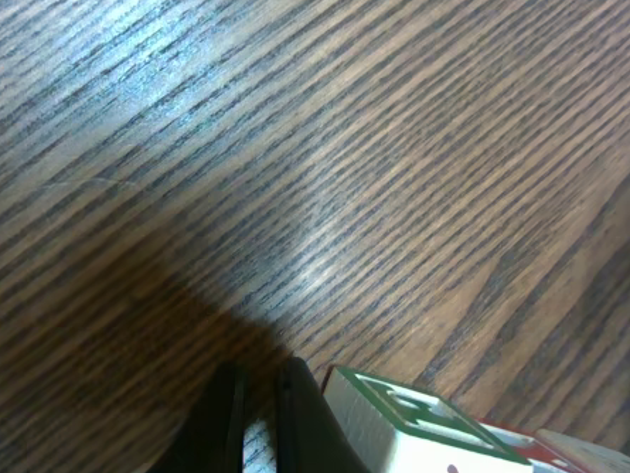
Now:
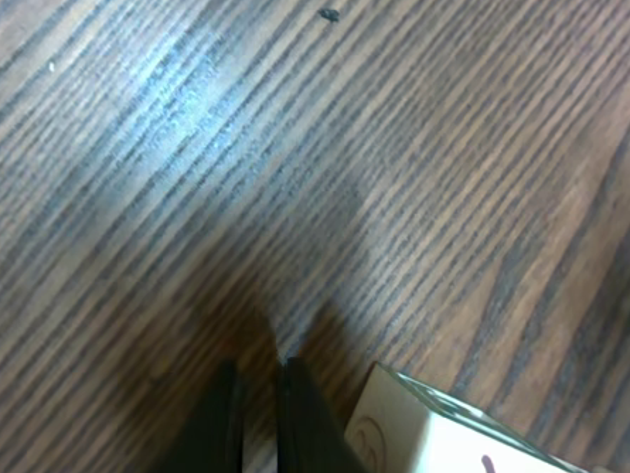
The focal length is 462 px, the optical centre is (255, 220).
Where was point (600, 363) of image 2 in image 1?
[555, 374]
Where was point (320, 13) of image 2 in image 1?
out of view
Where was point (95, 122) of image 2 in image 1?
[135, 3]
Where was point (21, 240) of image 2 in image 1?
[19, 112]
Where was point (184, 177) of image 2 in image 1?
[219, 92]
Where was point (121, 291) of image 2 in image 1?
[120, 197]
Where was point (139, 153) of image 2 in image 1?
[176, 52]
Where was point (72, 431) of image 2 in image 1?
[31, 338]
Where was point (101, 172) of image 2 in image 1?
[129, 60]
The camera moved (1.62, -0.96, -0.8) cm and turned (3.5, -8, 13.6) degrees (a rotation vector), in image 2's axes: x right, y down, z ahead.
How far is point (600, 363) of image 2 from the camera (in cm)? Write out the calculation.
Same point in image 1: (555, 374)
Lens distortion: small
Without the rotation = (555, 374) rotated by (-3.5, 8, -13.6) degrees = (700, 332)
Parallax in x = 700 - 600 = 100 px
Pixels from centre = 700 - 255 = 445 px
Depth = (focal length * move right - pixels from centre * move ahead) / parallax = (462 * 1.62 - 445 * (-0.8)) / 100 = (748.44 - (-356)) / 100 = 1104.44 / 100 = 11.0 cm
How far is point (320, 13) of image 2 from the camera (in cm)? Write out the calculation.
Same point in image 1: out of view, so can't triangulate
Depth by eye ~ 10.5 cm
